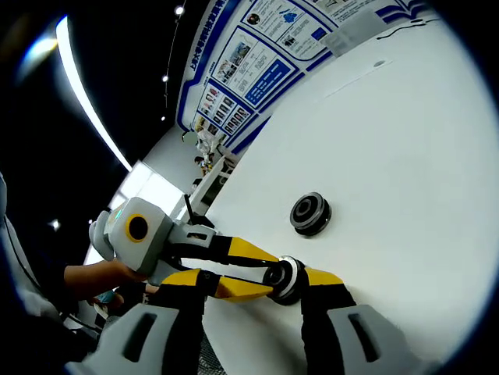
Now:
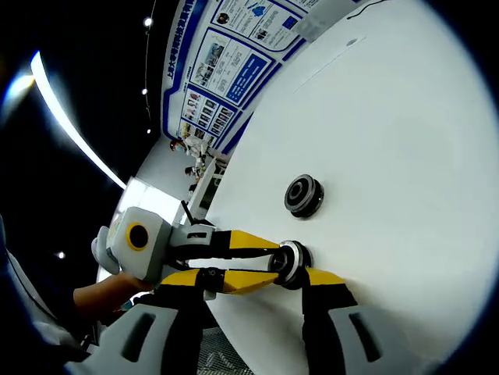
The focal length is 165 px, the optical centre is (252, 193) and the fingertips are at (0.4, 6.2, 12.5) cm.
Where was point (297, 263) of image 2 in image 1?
[294, 280]
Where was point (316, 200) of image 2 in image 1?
[322, 220]
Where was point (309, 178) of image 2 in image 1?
[319, 197]
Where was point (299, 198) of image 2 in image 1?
[305, 216]
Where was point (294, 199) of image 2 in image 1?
[300, 216]
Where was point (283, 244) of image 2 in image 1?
[282, 258]
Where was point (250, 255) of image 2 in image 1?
[248, 265]
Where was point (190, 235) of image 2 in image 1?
[190, 235]
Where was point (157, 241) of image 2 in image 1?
[155, 236]
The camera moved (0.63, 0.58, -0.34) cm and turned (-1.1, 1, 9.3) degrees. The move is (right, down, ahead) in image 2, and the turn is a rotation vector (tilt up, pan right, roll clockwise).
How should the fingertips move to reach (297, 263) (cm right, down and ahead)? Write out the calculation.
Same point in image 1: (294, 280)
Lens distortion: too large to triangulate
Estimated depth ≈ 11.9 cm
Right of the camera ≈ 3.5 cm
Down from the camera ≈ 5.5 cm
Offset = (right, down, depth) - fingertips = (3.5, 5.5, 11.9) - (0.4, 6.2, 12.5) = (3.1, -0.7, -0.6) cm
Between the fingers? maybe
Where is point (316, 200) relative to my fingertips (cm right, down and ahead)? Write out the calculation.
Same point in image 1: (322, 220)
Lens distortion: small
With the camera's turn undone = (322, 220) rotated by (1.1, -1, -9.3) degrees = (322, 205)
Shift in x = 322 - 316 = 6 px, too small to triangulate
Estimated depth ≈ 14.9 cm
Right of the camera ≈ 6.0 cm
Down from the camera ≈ 0.7 cm
Offset = (right, down, depth) - fingertips = (6.0, 0.7, 14.9) - (0.4, 6.2, 12.5) = (5.6, -5.5, 2.4) cm
Between the fingers? no
